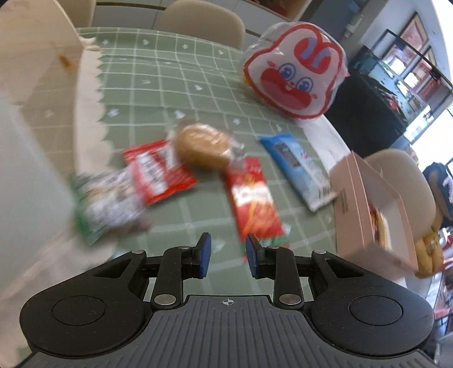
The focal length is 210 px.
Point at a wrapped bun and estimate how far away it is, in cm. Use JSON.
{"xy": [204, 147], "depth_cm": 22.6}
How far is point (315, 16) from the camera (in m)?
2.077
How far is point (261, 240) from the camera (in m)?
0.229
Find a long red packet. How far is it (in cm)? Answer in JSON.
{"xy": [254, 202], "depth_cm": 25.1}
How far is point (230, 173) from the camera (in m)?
0.262
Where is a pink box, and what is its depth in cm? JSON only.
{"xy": [368, 209], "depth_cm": 25.2}
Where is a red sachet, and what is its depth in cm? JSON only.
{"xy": [158, 172], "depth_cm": 22.3}
